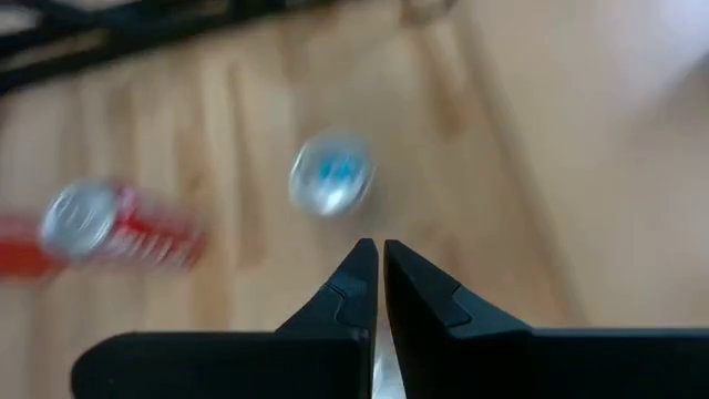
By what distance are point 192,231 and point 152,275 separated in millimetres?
75

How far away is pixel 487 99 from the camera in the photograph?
36.5 centimetres

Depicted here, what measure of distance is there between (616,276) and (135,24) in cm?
48.9

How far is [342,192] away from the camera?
0.219 meters

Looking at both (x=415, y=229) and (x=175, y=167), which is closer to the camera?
(x=415, y=229)

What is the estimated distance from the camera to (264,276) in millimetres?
344

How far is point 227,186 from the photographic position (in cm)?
37.3

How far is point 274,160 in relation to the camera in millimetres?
375

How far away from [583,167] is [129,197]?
0.971 ft

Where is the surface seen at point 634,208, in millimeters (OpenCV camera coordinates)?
(146, 7, 185)

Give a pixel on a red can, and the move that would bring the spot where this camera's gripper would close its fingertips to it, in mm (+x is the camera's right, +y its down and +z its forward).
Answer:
[111,226], offset (-174, 3, 132)

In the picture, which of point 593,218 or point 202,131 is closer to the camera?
point 593,218

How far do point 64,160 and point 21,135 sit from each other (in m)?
0.072

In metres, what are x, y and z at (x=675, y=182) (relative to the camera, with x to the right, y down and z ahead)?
(0.168, -0.007, 0.186)

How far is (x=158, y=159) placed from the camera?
39.1cm

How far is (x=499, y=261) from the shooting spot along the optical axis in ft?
1.059

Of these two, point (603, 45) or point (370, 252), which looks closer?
point (370, 252)

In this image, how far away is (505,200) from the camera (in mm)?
336
